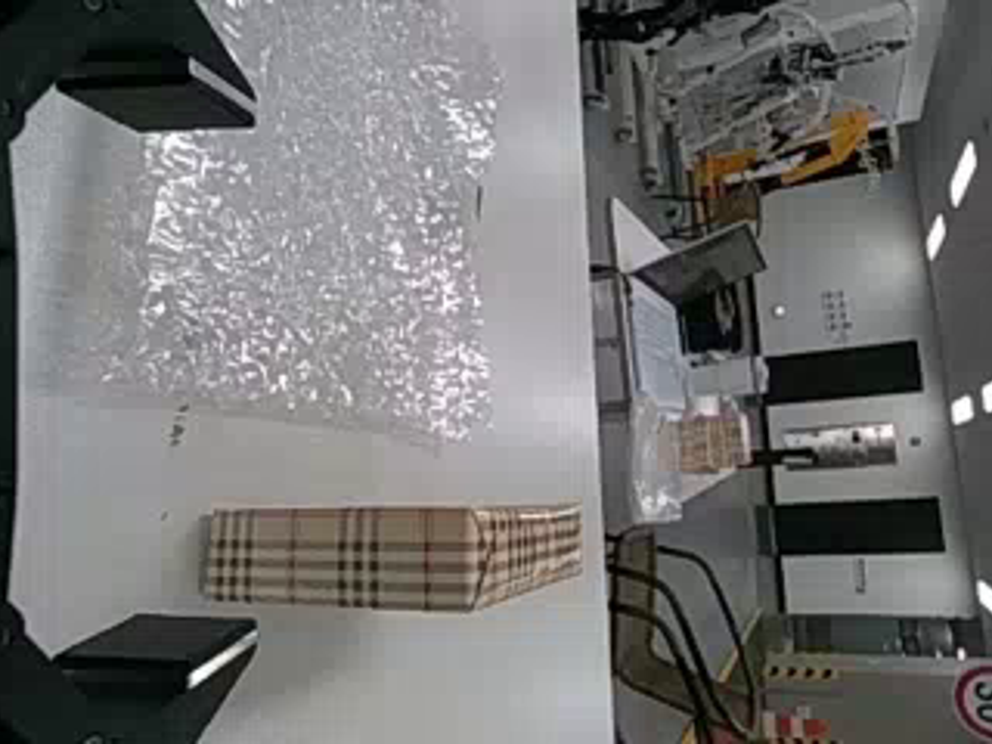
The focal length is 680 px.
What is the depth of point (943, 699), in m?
6.873
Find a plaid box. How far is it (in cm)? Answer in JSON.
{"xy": [345, 559], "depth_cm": 21.4}
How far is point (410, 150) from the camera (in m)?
0.361
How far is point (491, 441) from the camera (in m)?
0.462
